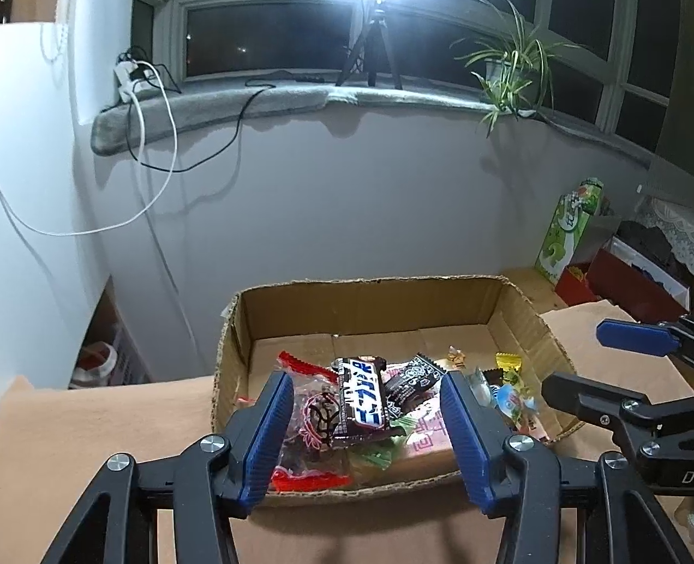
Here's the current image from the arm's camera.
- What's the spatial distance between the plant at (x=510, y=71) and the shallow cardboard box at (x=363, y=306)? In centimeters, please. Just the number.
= 56.9
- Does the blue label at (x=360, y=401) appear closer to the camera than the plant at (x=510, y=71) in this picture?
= Yes
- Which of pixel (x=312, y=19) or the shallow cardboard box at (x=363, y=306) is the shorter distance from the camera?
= shallow cardboard box at (x=363, y=306)
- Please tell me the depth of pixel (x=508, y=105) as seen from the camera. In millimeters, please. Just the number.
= 498
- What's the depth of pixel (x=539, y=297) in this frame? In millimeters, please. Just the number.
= 805
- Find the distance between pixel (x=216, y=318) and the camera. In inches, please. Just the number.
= 28.6
